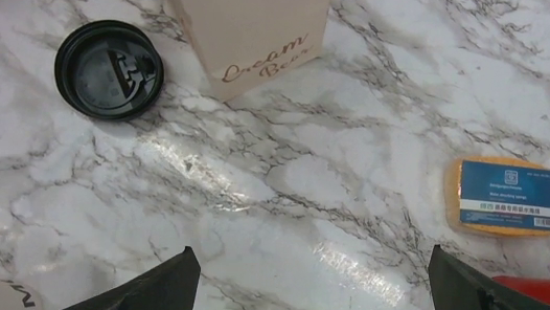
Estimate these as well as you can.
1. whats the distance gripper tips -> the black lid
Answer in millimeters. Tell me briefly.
341 mm in a straight line.
